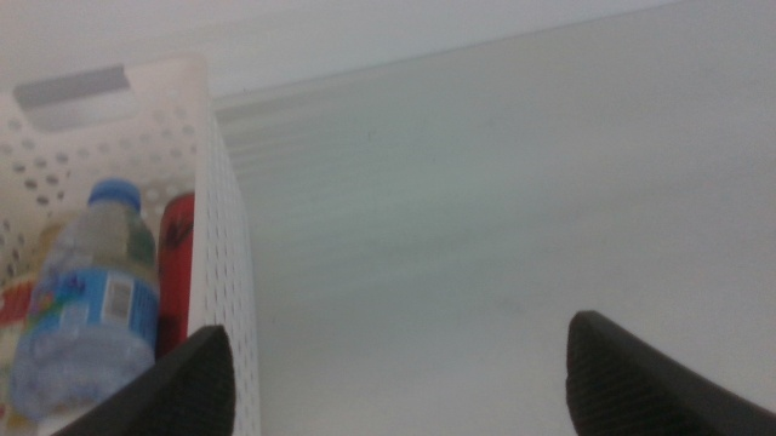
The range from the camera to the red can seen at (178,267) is 35.3 centimetres.
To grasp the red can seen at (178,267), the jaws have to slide left.
